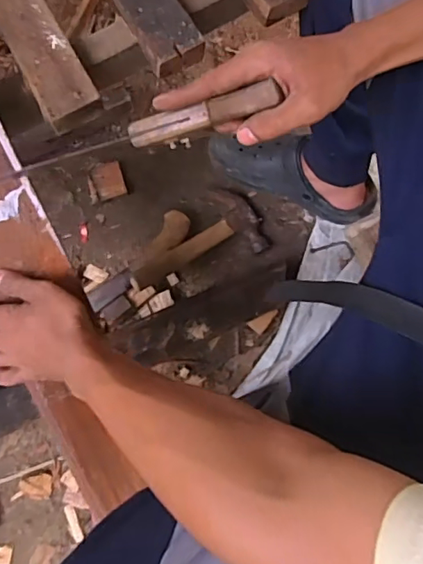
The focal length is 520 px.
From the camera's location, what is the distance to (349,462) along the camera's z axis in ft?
0.93

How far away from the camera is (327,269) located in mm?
811

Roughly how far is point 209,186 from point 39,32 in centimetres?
37.9

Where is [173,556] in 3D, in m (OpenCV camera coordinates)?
(-0.022, 0.158, 0.358)

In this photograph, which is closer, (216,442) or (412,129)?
(216,442)

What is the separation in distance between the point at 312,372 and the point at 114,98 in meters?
0.58

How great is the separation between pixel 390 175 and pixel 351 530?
280mm

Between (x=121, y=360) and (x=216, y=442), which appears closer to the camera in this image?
(x=216, y=442)

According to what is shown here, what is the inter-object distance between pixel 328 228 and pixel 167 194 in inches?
10.50

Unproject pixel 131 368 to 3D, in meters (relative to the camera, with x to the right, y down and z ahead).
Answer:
(-0.059, 0.059, 0.416)

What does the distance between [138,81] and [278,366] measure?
0.49 m

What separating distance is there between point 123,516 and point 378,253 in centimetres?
26.1

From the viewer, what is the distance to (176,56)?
0.52m

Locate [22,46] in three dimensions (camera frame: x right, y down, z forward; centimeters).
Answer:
(-19.9, -24.7, 51.0)

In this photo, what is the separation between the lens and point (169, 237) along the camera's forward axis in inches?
30.26

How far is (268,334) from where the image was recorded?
806 mm

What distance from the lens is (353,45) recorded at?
0.36 metres

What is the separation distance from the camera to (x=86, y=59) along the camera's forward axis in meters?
0.54

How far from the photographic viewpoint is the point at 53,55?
51.3 cm

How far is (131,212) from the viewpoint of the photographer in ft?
2.74
